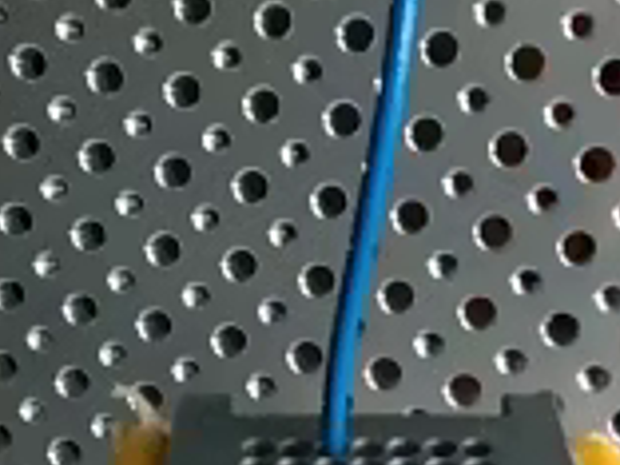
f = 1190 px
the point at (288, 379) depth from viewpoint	29.9 cm
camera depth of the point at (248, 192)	29.8 cm
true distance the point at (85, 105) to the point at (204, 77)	3.2 cm
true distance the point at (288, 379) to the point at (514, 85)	9.1 cm
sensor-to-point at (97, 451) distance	31.5 cm
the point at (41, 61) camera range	30.5 cm
